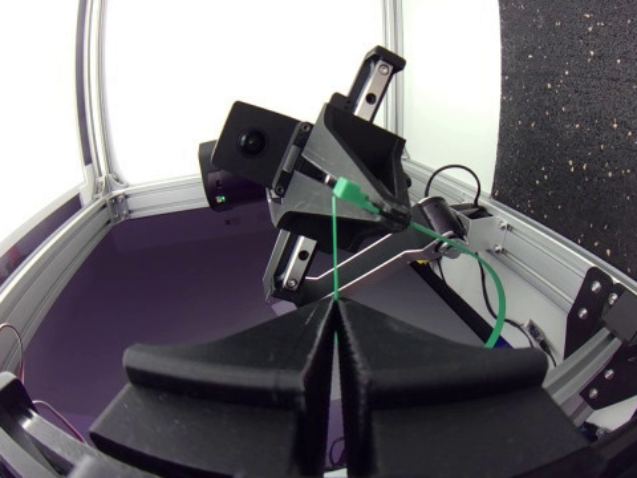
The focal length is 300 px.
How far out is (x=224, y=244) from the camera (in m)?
2.588

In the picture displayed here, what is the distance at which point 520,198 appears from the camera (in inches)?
14.63

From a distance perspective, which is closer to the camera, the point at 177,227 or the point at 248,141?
the point at 248,141

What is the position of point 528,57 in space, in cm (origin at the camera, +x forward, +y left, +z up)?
(28.3, -28.6, 24.8)

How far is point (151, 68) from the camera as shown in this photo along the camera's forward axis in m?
0.548

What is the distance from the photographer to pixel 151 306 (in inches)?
72.45

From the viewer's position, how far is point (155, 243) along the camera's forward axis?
2.675 metres

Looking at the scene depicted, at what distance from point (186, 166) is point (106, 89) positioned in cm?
30.3

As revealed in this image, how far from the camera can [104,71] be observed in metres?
0.511

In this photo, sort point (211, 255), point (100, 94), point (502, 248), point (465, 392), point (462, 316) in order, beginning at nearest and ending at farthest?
point (465, 392)
point (502, 248)
point (100, 94)
point (462, 316)
point (211, 255)

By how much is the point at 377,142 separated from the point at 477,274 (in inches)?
17.72

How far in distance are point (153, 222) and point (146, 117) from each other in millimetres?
2542

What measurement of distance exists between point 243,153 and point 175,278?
2.243m

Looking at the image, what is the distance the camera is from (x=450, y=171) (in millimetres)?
557

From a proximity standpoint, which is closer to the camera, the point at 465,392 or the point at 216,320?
the point at 465,392

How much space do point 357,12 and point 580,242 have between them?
0.693 metres

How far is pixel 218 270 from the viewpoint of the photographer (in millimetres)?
2241

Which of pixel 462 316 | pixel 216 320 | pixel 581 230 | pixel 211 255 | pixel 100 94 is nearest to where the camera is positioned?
pixel 581 230

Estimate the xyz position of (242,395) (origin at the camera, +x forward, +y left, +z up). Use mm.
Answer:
(42, 12, -25)

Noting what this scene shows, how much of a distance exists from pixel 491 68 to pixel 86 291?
2.796 meters

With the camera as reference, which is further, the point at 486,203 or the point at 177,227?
the point at 177,227

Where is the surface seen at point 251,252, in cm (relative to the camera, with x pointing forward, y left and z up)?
(245.8, 55.5, -11.8)

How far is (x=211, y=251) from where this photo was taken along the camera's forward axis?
8.199 ft
